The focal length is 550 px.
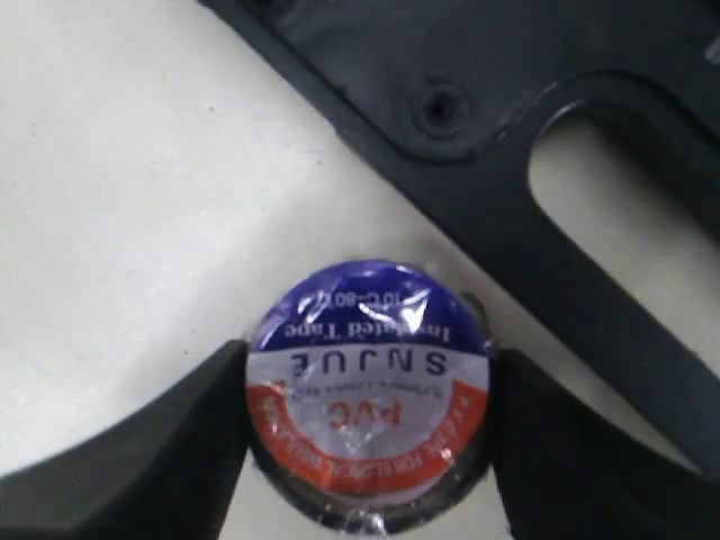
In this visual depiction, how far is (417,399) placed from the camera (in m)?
0.10

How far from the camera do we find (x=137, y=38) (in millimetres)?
123

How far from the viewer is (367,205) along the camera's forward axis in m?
0.12

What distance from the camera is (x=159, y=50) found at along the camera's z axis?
4.86 inches

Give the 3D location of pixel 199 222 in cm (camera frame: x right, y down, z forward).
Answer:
(-3.5, -0.6, 12.3)

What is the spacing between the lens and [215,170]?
0.12m

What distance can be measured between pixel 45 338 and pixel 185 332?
3.1cm

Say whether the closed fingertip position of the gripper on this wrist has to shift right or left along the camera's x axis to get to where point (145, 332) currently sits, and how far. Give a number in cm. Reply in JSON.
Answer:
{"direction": "left", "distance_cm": 4.9}

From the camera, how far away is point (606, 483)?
0.07 metres

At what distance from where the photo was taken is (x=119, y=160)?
0.12m

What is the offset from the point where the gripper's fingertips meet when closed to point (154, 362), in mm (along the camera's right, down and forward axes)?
(-47, -8, 4)

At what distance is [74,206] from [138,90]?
29 millimetres

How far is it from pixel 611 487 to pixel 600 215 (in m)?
0.07

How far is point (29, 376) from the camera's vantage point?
0.12 meters

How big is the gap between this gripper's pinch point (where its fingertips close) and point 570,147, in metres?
0.07

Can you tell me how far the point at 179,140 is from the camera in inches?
4.82

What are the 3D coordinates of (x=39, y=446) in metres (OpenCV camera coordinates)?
(-0.072, 0.044, 0.125)

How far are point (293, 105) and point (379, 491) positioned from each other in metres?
0.08

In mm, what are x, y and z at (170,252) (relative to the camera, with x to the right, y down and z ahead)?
(-42, 1, 123)

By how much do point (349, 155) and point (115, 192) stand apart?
2.06 inches

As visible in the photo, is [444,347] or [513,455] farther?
[444,347]

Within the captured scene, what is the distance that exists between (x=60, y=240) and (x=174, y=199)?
0.089 feet

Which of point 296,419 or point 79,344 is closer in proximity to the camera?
point 296,419
